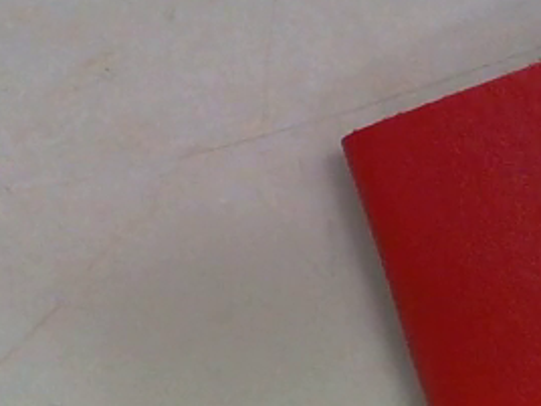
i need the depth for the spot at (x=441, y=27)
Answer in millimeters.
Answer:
Estimated at 109 mm.
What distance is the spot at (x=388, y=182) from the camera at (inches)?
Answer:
The depth is 3.9 in.
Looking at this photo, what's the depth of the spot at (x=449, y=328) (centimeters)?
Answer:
Approximately 9.6 cm.
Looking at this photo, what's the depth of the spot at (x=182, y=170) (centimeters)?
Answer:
Around 10.4 cm.
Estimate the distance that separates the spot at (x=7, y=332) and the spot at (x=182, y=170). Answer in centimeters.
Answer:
My estimate is 3.1 cm.
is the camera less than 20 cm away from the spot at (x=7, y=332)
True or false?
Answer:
True.
